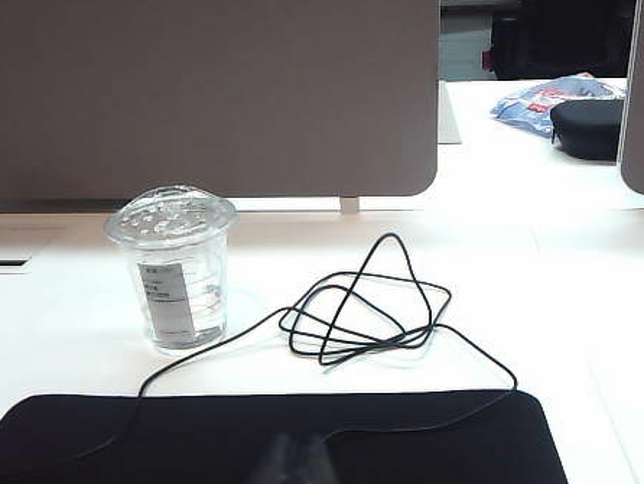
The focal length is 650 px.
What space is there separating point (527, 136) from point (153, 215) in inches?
27.22

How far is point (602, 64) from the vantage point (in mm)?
3270

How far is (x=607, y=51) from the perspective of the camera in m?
3.240

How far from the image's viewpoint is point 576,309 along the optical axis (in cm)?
54.5

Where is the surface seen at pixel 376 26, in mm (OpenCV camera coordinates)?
(55, -220, 659)

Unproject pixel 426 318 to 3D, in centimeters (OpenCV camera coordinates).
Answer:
(8.8, 6.4, 54.9)

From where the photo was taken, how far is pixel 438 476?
38.8 centimetres

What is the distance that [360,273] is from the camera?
61.9 centimetres

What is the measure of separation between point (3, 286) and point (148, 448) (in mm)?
304

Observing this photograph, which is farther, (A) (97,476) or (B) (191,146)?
(B) (191,146)

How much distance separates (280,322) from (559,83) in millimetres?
817

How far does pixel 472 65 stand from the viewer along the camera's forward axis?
12.143 feet

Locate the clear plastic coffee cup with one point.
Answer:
(171, 266)

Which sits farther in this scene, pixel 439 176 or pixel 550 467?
pixel 439 176

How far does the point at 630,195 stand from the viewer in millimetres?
763

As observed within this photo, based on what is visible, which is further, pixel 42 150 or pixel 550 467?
pixel 42 150

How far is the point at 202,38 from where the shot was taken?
686 millimetres

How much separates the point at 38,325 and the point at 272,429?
25.8 cm
